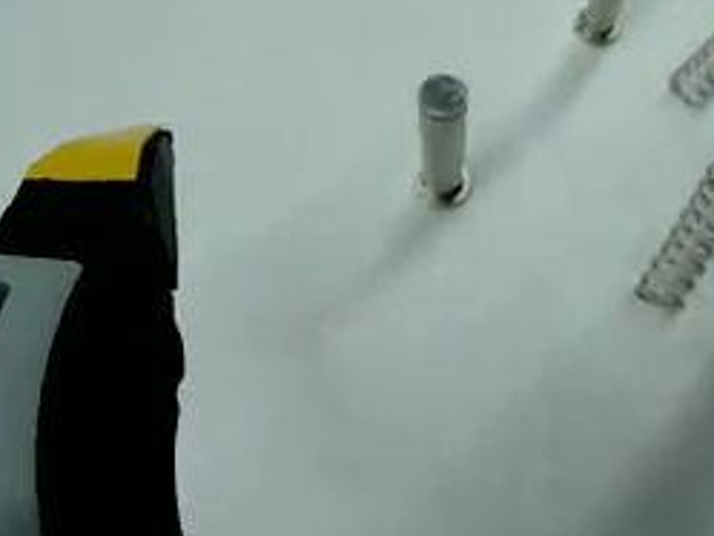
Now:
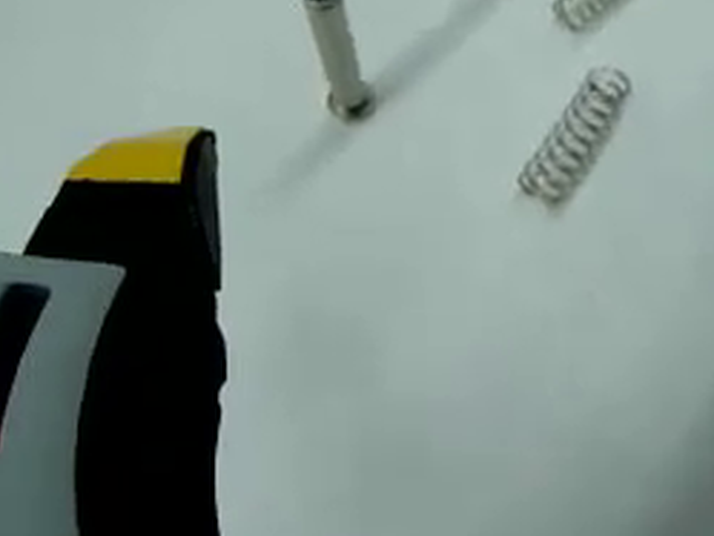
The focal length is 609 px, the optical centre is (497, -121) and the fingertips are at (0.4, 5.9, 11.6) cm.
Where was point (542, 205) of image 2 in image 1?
[660, 313]
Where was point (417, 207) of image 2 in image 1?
[522, 314]
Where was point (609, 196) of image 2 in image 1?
out of view
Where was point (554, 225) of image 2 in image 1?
[672, 335]
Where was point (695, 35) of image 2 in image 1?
out of view
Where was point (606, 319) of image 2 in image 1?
out of view
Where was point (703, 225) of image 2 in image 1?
out of view
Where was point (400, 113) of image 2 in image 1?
[499, 196]
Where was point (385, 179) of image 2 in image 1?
[487, 273]
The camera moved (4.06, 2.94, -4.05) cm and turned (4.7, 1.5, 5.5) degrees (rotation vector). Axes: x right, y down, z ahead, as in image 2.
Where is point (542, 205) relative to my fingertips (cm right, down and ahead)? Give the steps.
Match in image 1: (660, 313)
Lens distortion: too large to triangulate
Depth ≈ 16.9 cm
Right of the camera ≈ 1.4 cm
Down from the camera ≈ 10.1 cm
Offset = (right, down, depth) − fingertips = (1.4, 10.1, 16.9) − (0.4, 5.9, 11.6) = (1.0, 4.2, 5.3) cm
Between the fingers? no
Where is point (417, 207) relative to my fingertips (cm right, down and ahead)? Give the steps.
Match in image 1: (522, 314)
Lens distortion: too large to triangulate
Depth ≈ 16.7 cm
Right of the camera ≈ -2.5 cm
Down from the camera ≈ 10.1 cm
Offset = (right, down, depth) − fingertips = (-2.5, 10.1, 16.7) − (0.4, 5.9, 11.6) = (-2.9, 4.2, 5.1) cm
Between the fingers? no
